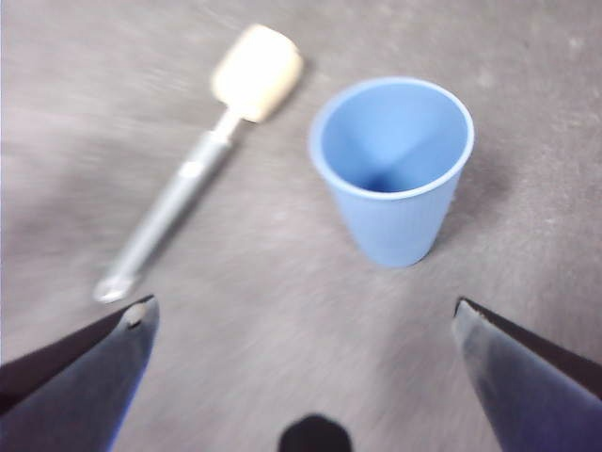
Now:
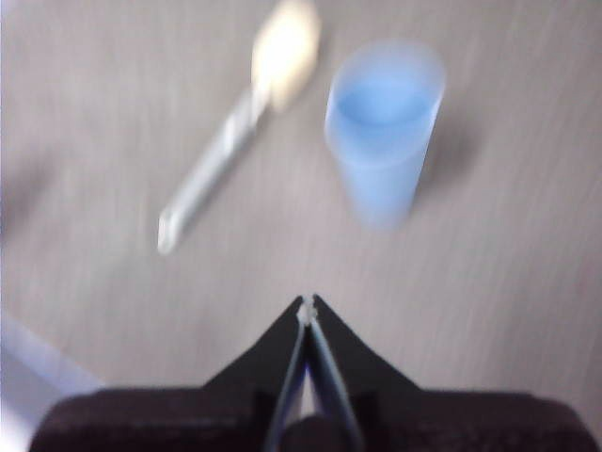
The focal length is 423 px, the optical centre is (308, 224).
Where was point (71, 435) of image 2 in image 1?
on the gripper
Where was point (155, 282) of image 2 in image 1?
hidden
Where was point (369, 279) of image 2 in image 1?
[384, 344]
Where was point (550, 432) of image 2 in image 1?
on the gripper
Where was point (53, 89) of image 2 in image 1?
out of view
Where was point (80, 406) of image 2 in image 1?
on the gripper
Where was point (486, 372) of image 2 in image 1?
out of view
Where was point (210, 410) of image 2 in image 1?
on the gripper
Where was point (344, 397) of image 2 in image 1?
on the gripper
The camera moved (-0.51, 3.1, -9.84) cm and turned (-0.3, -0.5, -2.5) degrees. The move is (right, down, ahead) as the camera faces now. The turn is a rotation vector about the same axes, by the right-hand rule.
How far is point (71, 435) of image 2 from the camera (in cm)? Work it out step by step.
Same point in image 1: it moves with the camera, so can't triangulate
Depth by eye ≈ 5.3 cm
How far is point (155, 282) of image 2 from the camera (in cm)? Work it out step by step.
Same point in image 1: hidden, so can't triangulate
Depth by eye ≈ 41.3 cm
